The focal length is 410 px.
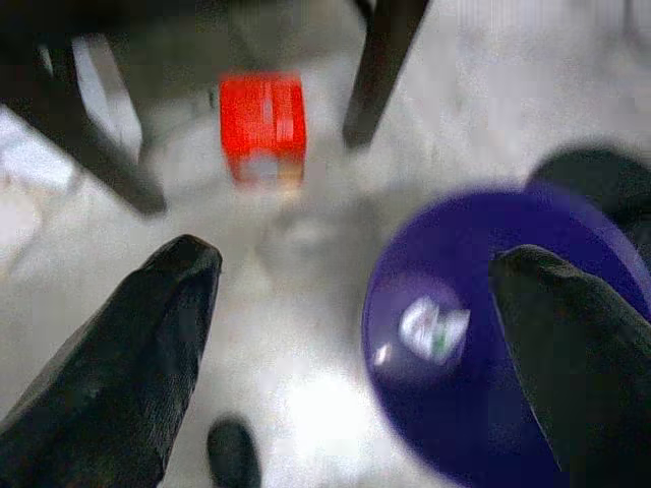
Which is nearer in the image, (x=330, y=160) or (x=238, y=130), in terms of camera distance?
(x=238, y=130)

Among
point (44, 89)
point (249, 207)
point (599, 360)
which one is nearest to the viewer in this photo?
point (599, 360)

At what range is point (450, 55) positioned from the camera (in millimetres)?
761

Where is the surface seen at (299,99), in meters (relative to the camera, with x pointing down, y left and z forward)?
(-0.195, 0.034, 0.569)

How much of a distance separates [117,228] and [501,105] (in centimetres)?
69.5

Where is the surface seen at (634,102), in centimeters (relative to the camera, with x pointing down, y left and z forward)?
(-27.7, -61.6, 82.0)

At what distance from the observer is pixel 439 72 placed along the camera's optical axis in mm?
748

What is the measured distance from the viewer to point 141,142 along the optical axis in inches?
25.83

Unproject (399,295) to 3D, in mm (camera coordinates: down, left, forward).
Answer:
(84, -115, 641)

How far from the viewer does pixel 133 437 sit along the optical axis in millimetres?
62

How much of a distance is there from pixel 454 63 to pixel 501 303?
0.767m

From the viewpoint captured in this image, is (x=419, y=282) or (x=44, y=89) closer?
(x=44, y=89)

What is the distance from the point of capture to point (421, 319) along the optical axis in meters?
0.630

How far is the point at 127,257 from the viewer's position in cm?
62.8

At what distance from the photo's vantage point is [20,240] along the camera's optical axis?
61.8 cm

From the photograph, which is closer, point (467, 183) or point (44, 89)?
point (44, 89)

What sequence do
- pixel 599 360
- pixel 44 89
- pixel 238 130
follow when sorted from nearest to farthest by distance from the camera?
pixel 599 360 < pixel 44 89 < pixel 238 130

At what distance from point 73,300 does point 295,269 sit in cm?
32.9

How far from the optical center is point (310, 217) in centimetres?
66.1

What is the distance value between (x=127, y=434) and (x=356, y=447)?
614mm

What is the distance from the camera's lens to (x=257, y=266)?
638 millimetres

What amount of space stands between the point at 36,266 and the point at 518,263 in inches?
27.73

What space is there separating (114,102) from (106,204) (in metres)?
0.164
